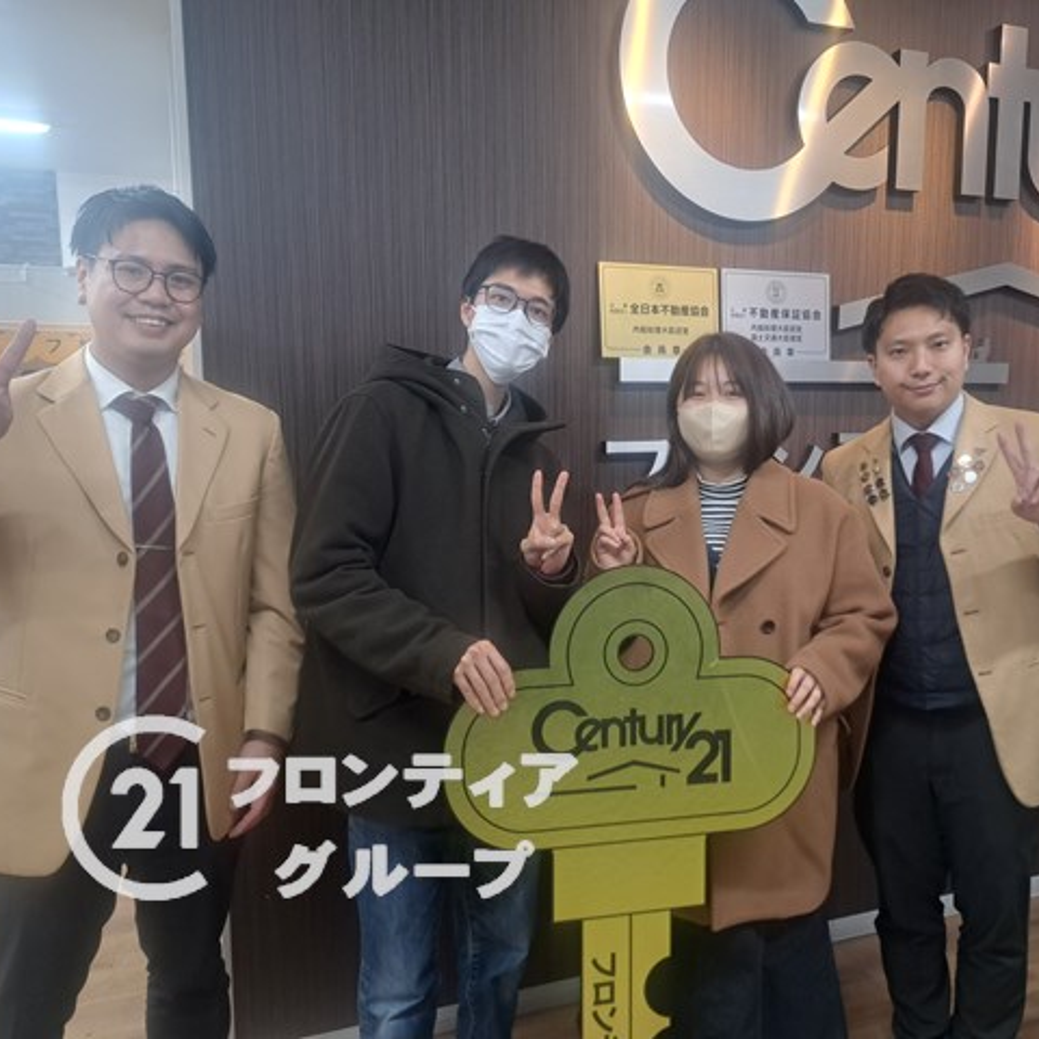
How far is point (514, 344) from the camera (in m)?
1.404
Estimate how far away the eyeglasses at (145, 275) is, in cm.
138.2
